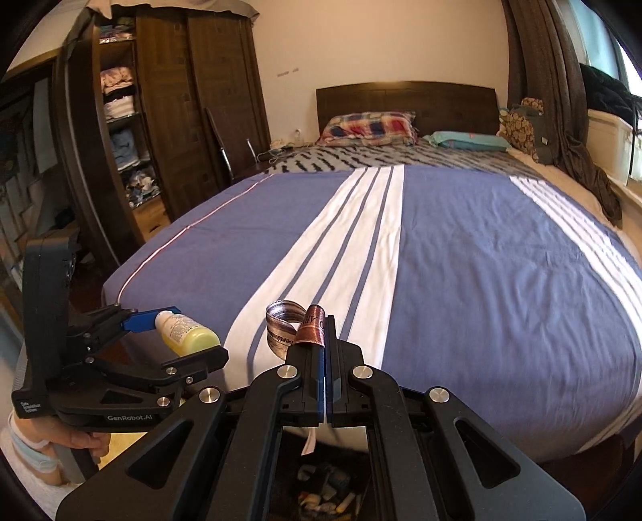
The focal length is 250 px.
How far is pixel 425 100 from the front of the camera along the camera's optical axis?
4.735 ft

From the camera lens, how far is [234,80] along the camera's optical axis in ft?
5.15

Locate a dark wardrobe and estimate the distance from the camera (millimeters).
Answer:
(161, 132), 1134 millimeters

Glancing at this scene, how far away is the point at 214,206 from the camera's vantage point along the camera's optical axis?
0.79m

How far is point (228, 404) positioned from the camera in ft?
0.22

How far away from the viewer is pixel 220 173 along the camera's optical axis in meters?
1.66

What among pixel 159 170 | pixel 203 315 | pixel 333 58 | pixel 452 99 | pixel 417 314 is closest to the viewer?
pixel 417 314

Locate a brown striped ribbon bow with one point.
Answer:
[295, 329]

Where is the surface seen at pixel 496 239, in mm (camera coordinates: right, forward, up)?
(338, 386, 47)

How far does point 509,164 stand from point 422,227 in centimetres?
98.2

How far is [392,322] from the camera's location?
27.2 centimetres

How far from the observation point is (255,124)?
1952 mm

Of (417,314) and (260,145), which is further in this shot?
(260,145)

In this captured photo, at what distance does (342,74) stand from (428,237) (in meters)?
1.90

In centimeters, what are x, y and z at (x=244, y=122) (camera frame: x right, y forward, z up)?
(-65.0, 179.1, 120.9)

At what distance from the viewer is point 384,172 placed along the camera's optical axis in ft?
2.78

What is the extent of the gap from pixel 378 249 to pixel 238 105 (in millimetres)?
1989

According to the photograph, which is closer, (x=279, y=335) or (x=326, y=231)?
(x=279, y=335)

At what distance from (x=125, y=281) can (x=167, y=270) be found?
15.0cm
